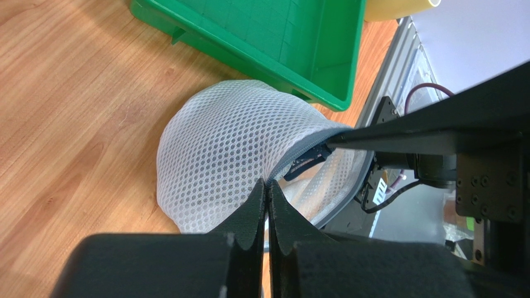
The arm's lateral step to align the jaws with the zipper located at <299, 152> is 1.7 cm right.
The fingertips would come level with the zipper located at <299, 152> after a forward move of 1.3 cm.
